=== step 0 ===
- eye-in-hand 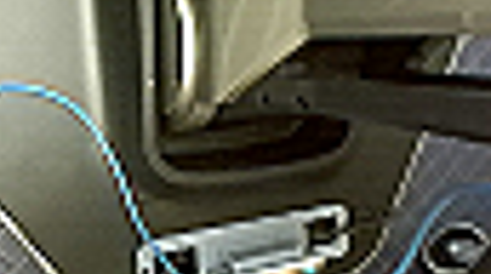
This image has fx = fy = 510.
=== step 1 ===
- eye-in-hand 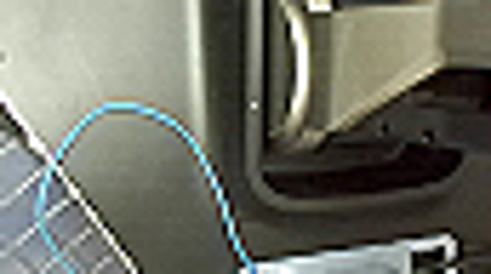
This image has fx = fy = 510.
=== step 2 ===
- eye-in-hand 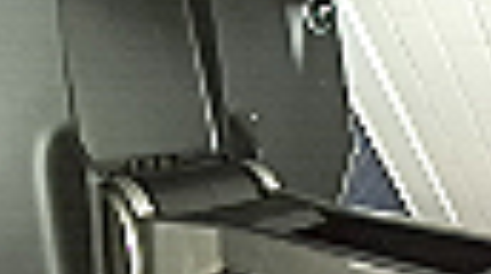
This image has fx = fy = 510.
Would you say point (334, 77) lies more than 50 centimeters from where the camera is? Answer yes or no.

yes

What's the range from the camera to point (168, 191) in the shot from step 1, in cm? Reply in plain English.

Along the camera's viewing axis, point (168, 191) in the shot from step 1 is 38.3 centimeters out.

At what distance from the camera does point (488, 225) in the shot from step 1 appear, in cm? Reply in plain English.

The distance from the camera to point (488, 225) in the shot from step 1 is 50.1 centimeters.

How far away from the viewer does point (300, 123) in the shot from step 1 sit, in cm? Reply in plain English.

The estimated depth of point (300, 123) in the shot from step 1 from the camera is 34.2 centimeters.

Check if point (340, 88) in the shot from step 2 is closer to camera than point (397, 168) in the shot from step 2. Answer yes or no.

yes

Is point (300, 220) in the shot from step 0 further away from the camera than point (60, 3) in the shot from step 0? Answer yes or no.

yes

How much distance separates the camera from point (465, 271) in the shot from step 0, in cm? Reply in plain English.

As far as I can tell, point (465, 271) in the shot from step 0 is 103.5 centimeters from the camera.

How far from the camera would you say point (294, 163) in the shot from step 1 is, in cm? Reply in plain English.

Along the camera's viewing axis, point (294, 163) in the shot from step 1 is 45.1 centimeters out.

